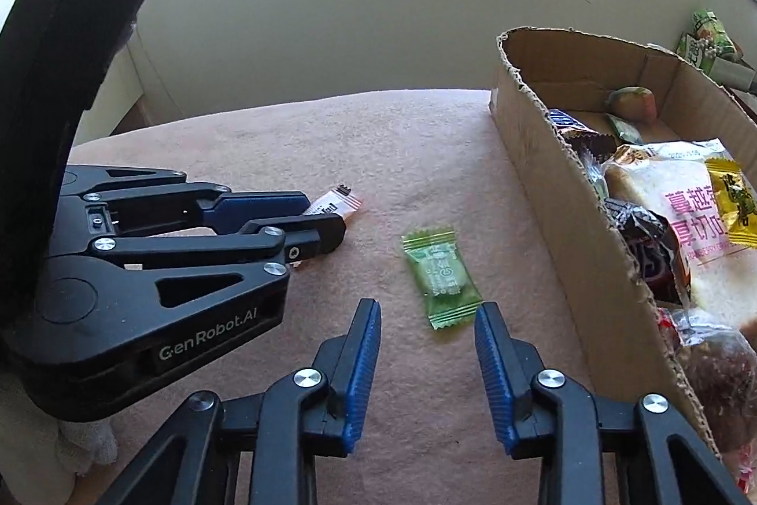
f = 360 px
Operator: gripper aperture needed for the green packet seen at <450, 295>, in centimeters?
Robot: It measures about 2.3 cm.
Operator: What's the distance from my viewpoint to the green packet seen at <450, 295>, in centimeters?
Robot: The camera is 14.7 cm from the green packet seen at <450, 295>.
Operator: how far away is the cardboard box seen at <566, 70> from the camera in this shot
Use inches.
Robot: Maybe 8.2 in.
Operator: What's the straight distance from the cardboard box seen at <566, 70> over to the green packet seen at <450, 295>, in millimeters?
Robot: I get 168 mm.
